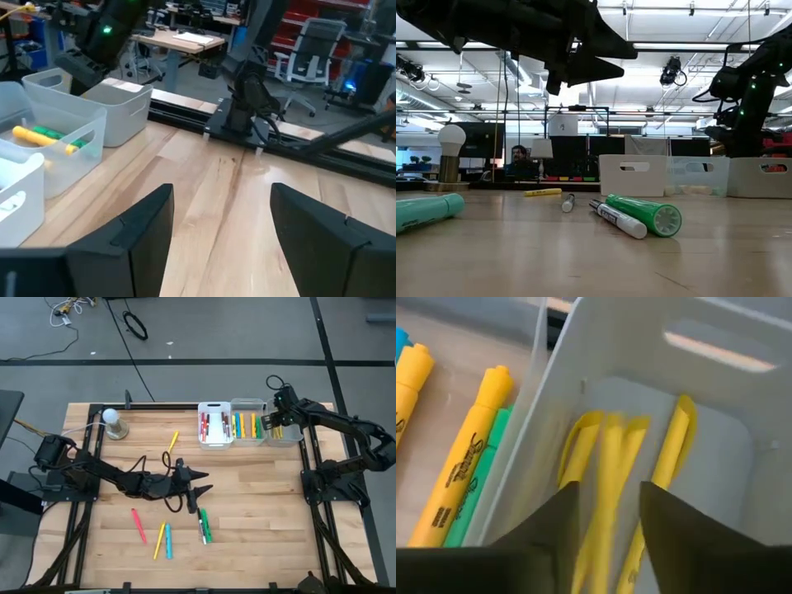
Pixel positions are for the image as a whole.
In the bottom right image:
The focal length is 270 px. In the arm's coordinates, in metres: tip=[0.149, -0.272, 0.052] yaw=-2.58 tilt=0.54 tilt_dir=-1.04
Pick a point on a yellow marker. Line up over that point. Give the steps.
Yellow marker: pixel (608, 490)
Where the gripper would land: (602, 494)
Gap right in the picture: about 0.003 m
Gap up in the picture: about 0.001 m
Picture right, in the arm's axes = (cos(yaw), sin(yaw)) = (cos(-2.58), sin(-2.58)) = (-0.846, -0.533)
Picture up, in the arm's axes = (-sin(yaw), cos(yaw)) = (0.533, -0.846)
Move = gap right * picture right + gap up * picture up = 0.003 * (-0.846, -0.533) + 0.001 * (0.533, -0.846) = (-0.002, -0.002) m
Goal = tip + move = (0.149, -0.272) + (-0.002, -0.002) = (0.147, -0.274) m
Length of the move = sqrt((-0.002)^2 + (-0.002)^2) = 0.003 m
Already lined up (within 0.02 m)? 0.003 < 0.02, so yes
